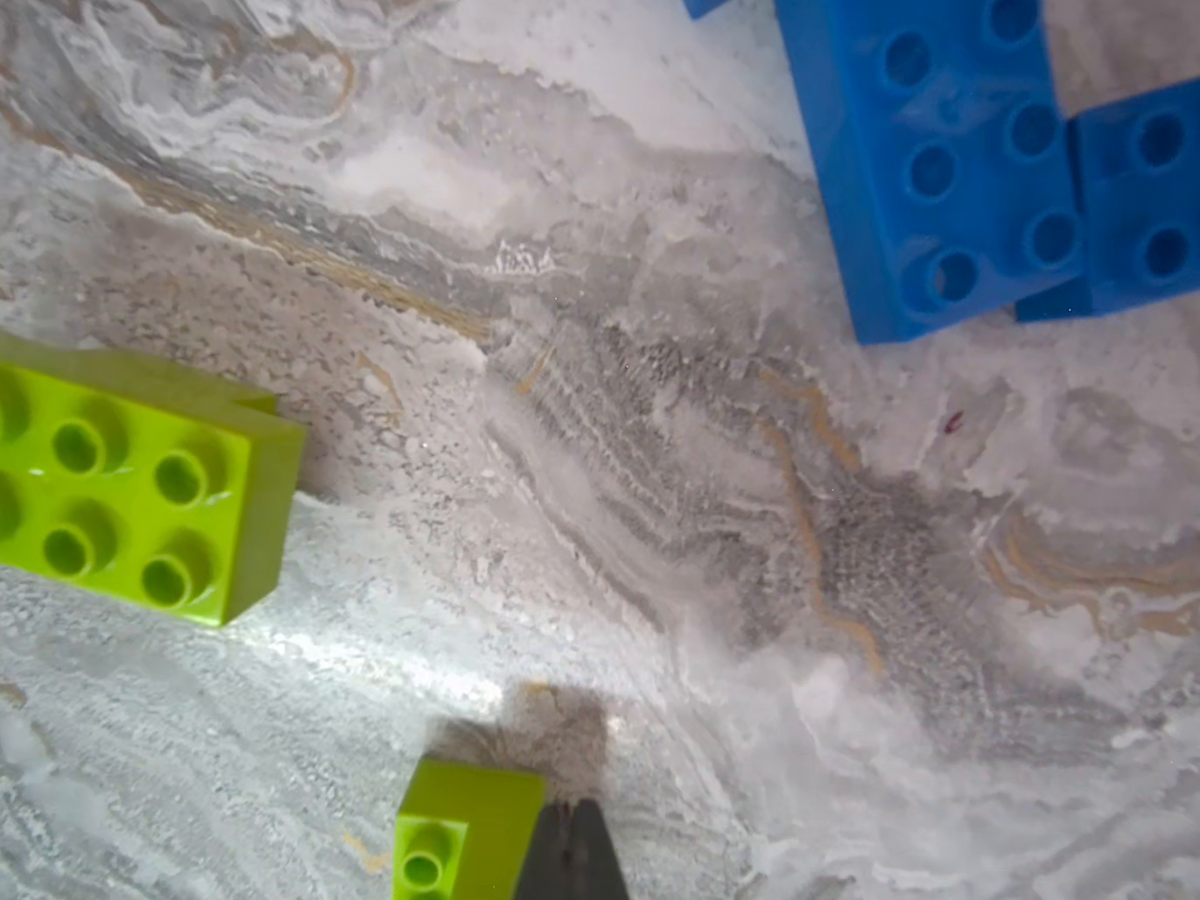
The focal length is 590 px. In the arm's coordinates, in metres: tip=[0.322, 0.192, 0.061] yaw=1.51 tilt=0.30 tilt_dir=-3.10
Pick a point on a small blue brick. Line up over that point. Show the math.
Small blue brick: at (1182, 156)
Spot straight below the gripper: (570, 693)
Offset right in the image ~ 0.096 m
Offset up in the image ~ 0.101 m
Image right, in the arm's axes = (cos(yaw), sin(yaw)) = (cos(1.51), sin(1.51)) = (0.061, 0.998)
Image up, in the arm's axes = (-sin(yaw), cos(yaw)) = (-0.998, 0.061)
Move = offset right * image right + offset up * image up = 0.096 * (0.061, 0.998) + 0.101 * (-0.998, 0.061) = (-0.095, 0.102) m
Target = tip + move = (0.322, 0.192) + (-0.095, 0.102) = (0.227, 0.294) m
Length of the move = sqrt((-0.095)**2 + 0.102**2) = 0.139 m
Lined up already (within 0.02 m)? 0.139 >= 0.02, so no
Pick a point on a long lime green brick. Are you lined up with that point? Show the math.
Long lime green brick: at (108, 470)
Spot straight below the gripper: (570, 693)
Offset right in the image ~ -0.070 m
Offset up in the image ~ 0.055 m
Image right, in the arm's axes = (cos(yaw), sin(yaw)) = (cos(1.51), sin(1.51)) = (0.061, 0.998)
Image up, in the arm's axes = (-sin(yaw), cos(yaw)) = (-0.998, 0.061)
Move = offset right * image right + offset up * image up = -0.070 * (0.061, 0.998) + 0.055 * (-0.998, 0.061) = (-0.059, -0.067) m
Target = tip + move = (0.322, 0.192) + (-0.059, -0.067) = (0.263, 0.125) m
Length of the move = sqrt((-0.059)**2 + (-0.067)**2) = 0.089 m
Lined up (within 0.02 m)? 0.089 >= 0.02, so no
